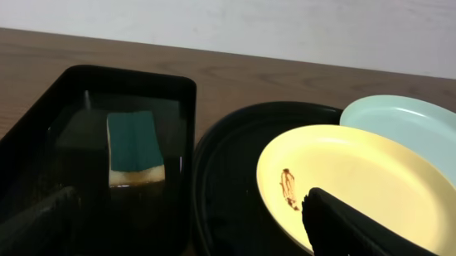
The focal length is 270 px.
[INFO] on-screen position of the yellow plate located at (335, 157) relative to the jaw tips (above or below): above
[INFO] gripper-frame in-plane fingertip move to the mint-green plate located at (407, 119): right by 31.6 cm, then down by 11.7 cm
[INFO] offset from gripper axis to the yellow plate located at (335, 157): right by 17.2 cm, then down by 12.5 cm
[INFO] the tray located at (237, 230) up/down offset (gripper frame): down by 14.2 cm
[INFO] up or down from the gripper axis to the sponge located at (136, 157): down
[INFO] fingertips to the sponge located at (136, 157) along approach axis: 15.3 cm
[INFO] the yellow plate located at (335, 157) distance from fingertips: 28.7 cm
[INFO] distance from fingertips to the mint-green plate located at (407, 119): 43.5 cm
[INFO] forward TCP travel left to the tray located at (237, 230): 10.4 cm
